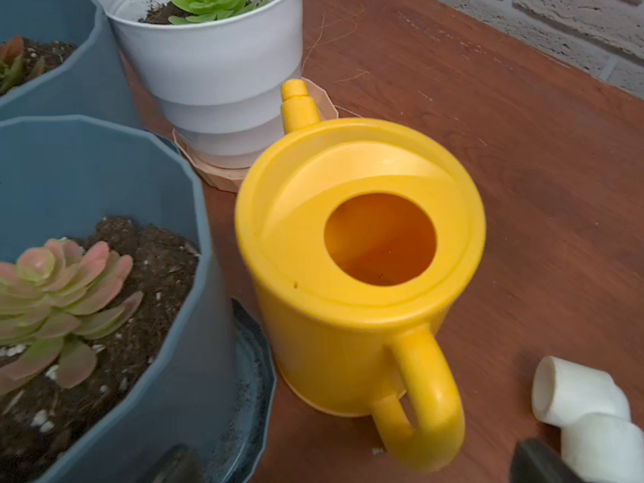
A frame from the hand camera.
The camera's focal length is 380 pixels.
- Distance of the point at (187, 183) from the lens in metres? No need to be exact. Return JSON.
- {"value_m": 0.15}
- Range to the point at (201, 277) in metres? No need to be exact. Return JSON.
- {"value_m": 0.12}
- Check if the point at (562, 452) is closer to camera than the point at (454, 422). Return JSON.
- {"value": false}
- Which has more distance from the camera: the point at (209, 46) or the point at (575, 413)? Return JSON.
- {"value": "point at (209, 46)"}
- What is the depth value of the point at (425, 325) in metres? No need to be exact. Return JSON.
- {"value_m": 0.12}
